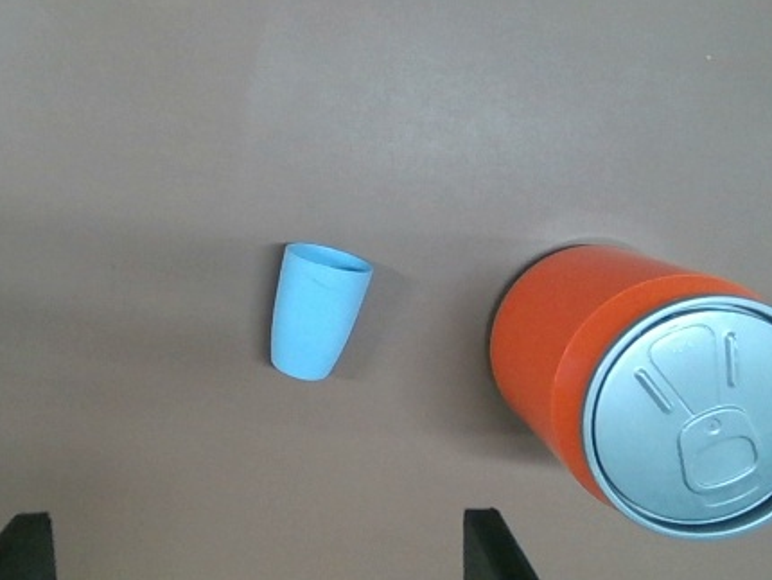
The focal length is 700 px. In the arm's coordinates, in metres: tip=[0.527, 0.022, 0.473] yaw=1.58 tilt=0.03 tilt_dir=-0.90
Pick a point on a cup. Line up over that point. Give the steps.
Cup: pixel (324, 282)
Where the gripper would land: (301, 271)
Error right in the image ≈ 0.019 m
Error up in the image ≈ -0.008 m
Image right, in the arm's axes = (cos(yaw), sin(yaw)) = (cos(1.58), sin(1.58)) = (-0.009, 1.000)
Image up, in the arm's axes = (-sin(yaw), cos(yaw)) = (-1.000, -0.009)
Move = error right * image right + error up * image up = 0.019 * (-0.009, 1.000) + (-0.008) * (-1.000, -0.009) = (0.008, 0.019) m
Target = tip + move = (0.527, 0.022) + (0.008, 0.019) = (0.535, 0.041) m
Distance to move = sqrt(0.008^2 + 0.019^2) = 0.021 m
Lined up already (within 0.02 m)? 0.021 >= 0.02, so no
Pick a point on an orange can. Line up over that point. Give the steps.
Orange can: pixel (683, 395)
Where the gripper would land: (301, 271)
Error right in the image ≈ 0.246 m
Error up in the image ≈ -0.061 m
Image right, in the arm's axes = (cos(yaw), sin(yaw)) = (cos(1.58), sin(1.58)) = (-0.009, 1.000)
Image up, in the arm's axes = (-sin(yaw), cos(yaw)) = (-1.000, -0.009)
Move = error right * image right + error up * image up = 0.246 * (-0.009, 1.000) + (-0.061) * (-1.000, -0.009) = (0.059, 0.247) m
Target = tip + move = (0.527, 0.022) + (0.059, 0.247) = (0.586, 0.269) m
Distance to move = sqrt(0.059^2 + 0.247^2) = 0.254 m
Lined up already (within 0.02 m)? 0.254 >= 0.02, so no
